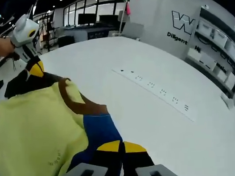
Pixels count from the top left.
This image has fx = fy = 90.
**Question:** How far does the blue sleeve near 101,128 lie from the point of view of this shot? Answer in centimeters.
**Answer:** 12.4 centimeters

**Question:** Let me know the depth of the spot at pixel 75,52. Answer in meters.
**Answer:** 0.411 meters

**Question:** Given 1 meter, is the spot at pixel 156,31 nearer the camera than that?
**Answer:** No

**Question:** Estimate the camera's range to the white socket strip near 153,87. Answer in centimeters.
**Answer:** 26.0 centimeters

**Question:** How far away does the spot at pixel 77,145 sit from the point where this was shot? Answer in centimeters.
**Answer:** 10.9 centimeters

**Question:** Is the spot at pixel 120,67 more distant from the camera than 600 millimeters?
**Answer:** No

